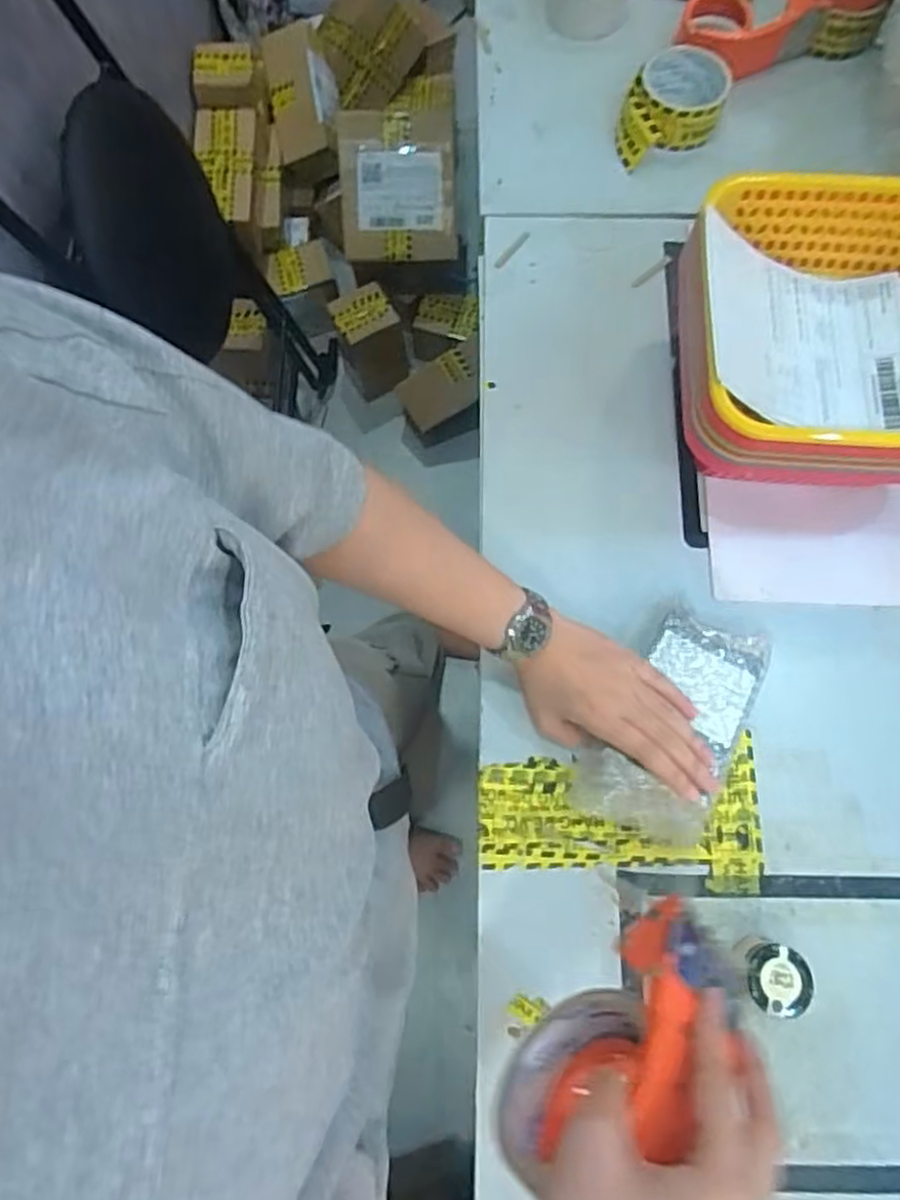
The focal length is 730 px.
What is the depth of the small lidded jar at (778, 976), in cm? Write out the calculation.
Edges: (778, 942), (778, 1020)
Actual size ≈ 5.4 cm
Apparent size = 1020 - 942 = 78 px
Depth = focal length × actual size / apparent size = 730 × 5.4 / 78 = 50.5 cm
